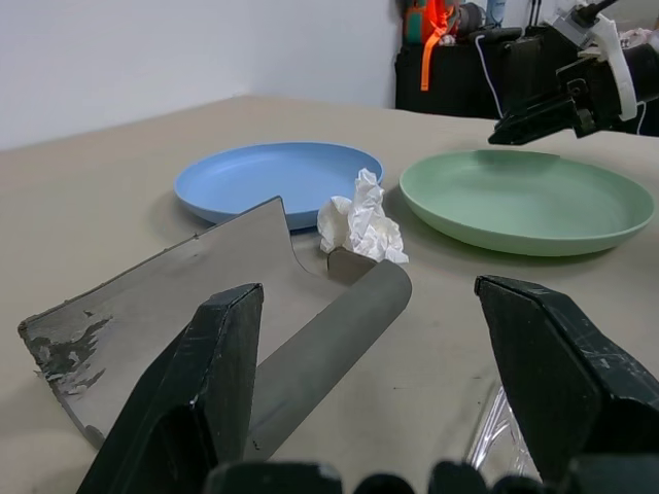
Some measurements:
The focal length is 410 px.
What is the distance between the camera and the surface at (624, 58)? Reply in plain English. The z-distance from the camera to the surface at (624, 58) is 307 mm.
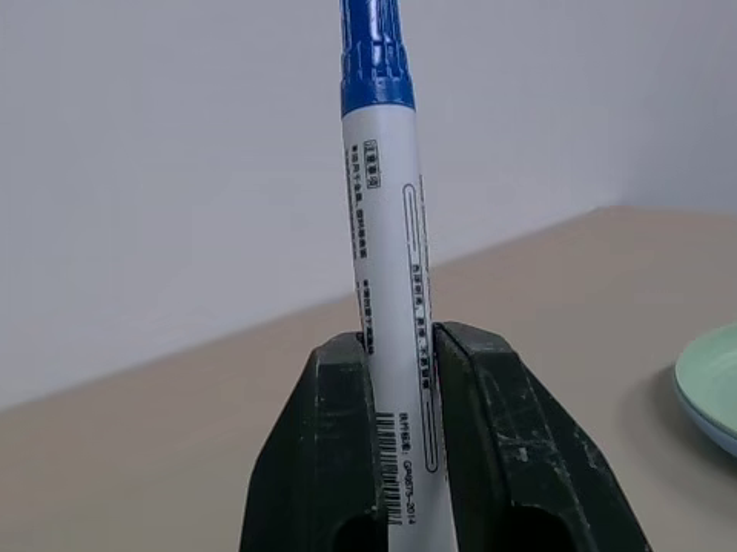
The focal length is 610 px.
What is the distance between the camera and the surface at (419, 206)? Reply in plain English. The z-distance from the camera to the surface at (419, 206) is 102 mm.
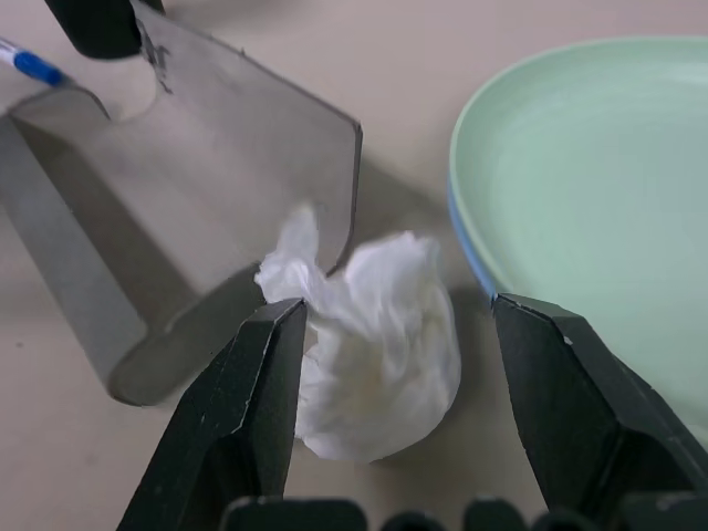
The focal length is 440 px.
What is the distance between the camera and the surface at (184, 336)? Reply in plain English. The z-distance from the camera to the surface at (184, 336) is 114 mm.
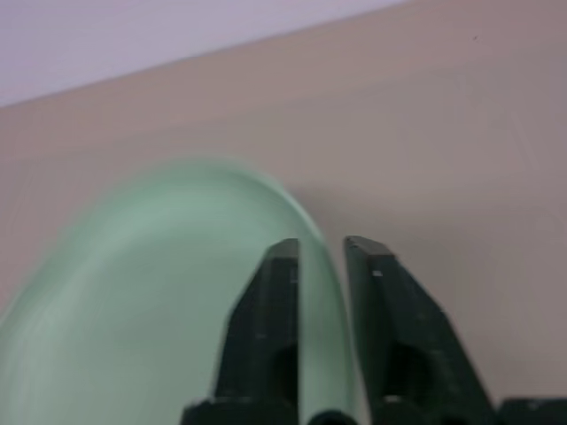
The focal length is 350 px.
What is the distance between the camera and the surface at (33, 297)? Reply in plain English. The z-distance from the camera to the surface at (33, 297) is 181 mm.
